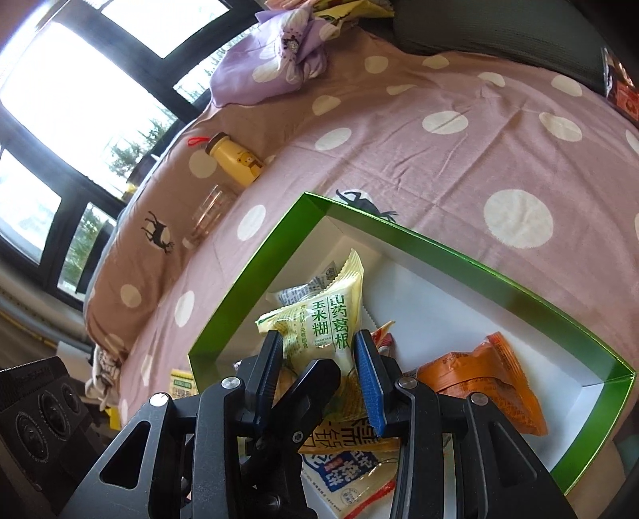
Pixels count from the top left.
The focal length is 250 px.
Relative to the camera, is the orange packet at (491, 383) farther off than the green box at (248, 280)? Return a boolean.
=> false
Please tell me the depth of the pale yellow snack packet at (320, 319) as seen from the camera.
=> 11.5 centimeters
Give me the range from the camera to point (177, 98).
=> 78.2 centimeters
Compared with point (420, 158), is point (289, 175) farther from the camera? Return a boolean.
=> true
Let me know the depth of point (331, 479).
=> 13.5 centimeters
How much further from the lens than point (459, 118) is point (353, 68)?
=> 20.1 centimeters
